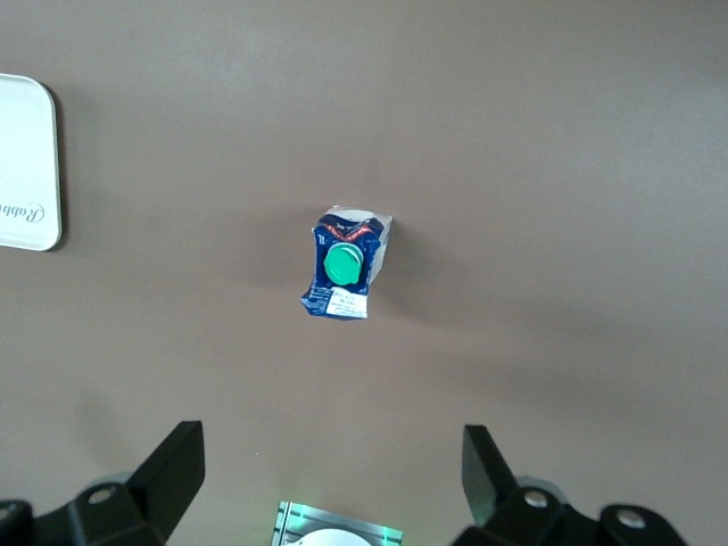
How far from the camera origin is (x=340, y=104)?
0.53 m

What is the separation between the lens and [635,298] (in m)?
0.55

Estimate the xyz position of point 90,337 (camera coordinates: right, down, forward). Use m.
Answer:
(-0.406, 0.092, 0.642)

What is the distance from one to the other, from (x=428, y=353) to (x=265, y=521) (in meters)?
0.39

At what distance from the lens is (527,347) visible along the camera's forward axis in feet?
1.92

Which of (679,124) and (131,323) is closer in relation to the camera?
(679,124)

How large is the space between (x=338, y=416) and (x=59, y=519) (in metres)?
0.56

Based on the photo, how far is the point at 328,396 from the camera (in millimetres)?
631

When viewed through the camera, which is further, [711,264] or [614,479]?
[614,479]

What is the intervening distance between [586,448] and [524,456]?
85mm

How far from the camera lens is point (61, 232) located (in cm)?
60.3

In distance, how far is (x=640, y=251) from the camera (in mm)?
538

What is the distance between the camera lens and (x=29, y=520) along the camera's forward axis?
4.04 inches

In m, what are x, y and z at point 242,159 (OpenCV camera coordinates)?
(-0.156, -0.145, 0.554)

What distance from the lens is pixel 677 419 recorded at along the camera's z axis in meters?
0.59

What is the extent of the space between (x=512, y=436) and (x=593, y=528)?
1.867 feet

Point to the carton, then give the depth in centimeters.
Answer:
(340,265), 36.8 centimeters
